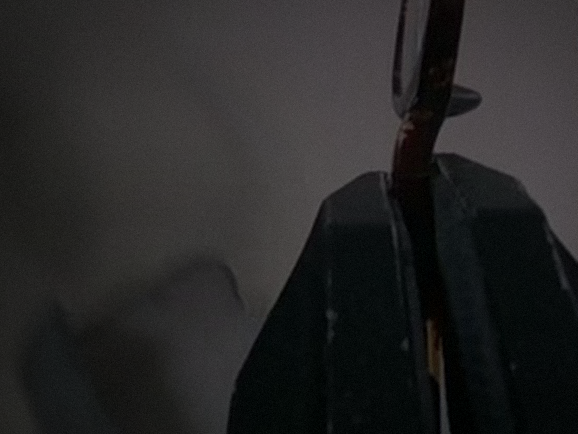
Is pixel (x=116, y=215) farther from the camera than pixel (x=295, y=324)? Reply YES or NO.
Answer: YES
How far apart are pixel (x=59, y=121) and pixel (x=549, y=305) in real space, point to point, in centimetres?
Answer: 27 cm
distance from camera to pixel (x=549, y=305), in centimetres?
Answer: 7 cm
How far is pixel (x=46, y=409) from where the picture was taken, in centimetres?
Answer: 18 cm
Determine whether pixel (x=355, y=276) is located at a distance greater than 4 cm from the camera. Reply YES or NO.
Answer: YES
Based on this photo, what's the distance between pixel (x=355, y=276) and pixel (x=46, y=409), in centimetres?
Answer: 13 cm
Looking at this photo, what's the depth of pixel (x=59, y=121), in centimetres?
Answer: 31 cm
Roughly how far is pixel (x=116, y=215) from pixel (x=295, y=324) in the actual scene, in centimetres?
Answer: 20 cm
